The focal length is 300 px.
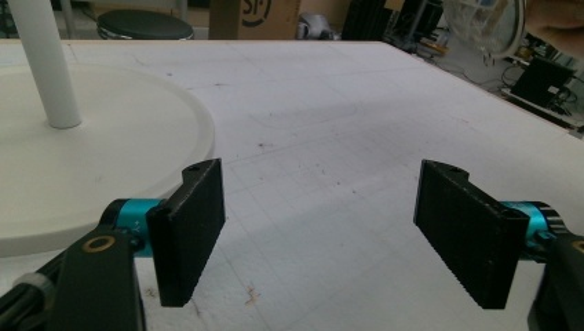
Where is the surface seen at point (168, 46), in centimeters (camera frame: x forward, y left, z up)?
(40.1, 16.6, 16.1)

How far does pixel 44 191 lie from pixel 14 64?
0.205 metres

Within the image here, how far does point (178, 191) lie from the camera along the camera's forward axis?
0.261 ft

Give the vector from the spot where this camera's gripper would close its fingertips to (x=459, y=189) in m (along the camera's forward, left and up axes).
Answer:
(-0.030, -0.037, 0.001)

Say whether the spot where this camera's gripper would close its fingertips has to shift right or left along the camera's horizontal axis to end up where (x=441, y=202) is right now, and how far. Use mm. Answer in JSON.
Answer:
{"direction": "right", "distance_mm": 37}

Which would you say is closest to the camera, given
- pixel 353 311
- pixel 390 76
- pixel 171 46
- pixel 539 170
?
pixel 353 311

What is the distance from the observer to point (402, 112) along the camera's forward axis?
0.393 metres

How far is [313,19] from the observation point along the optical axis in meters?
2.527

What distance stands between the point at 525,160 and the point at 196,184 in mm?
416

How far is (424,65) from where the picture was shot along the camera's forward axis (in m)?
0.611

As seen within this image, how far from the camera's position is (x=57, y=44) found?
186 mm

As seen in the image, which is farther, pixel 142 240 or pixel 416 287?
pixel 416 287

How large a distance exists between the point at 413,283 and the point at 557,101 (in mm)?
3303

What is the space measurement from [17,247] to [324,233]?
6.59 inches

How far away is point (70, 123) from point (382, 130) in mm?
291

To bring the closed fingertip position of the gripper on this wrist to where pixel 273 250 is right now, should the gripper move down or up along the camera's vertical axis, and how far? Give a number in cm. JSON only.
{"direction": "down", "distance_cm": 4.4}

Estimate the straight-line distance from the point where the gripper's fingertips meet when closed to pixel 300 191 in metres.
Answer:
0.118

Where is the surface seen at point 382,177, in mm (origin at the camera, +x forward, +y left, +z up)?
(267, -80, -10)

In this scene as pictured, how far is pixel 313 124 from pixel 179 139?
140 millimetres

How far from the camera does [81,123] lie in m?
0.222

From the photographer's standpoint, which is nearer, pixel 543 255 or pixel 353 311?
pixel 543 255

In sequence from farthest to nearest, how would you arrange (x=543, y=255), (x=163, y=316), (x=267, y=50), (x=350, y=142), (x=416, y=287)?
(x=267, y=50) → (x=350, y=142) → (x=416, y=287) → (x=163, y=316) → (x=543, y=255)

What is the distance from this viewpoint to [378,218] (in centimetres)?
22.5

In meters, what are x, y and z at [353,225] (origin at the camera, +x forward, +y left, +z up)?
(0.214, -0.044, -0.043)

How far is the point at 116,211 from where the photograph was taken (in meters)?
0.075

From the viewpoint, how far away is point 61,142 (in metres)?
0.201

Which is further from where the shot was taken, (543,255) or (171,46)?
(171,46)
